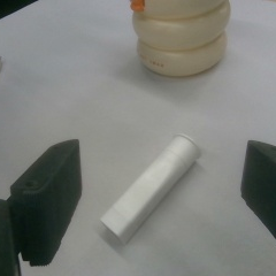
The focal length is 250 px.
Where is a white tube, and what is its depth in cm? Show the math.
Location: (152, 185)
Opposite edges: (108, 237), (192, 140)
Span in pixels = sqrt((192 - 108)**2 + (237 - 140)**2) = 128 px
True span ~ 9.4 cm
Distance from the camera = focal length * true span / span in pixels = 250 * 9.4 / 128 = 18.4 cm
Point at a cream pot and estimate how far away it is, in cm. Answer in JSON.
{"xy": [182, 35], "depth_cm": 23.5}
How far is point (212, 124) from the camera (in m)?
0.23
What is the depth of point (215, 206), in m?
0.18
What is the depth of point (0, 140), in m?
0.26
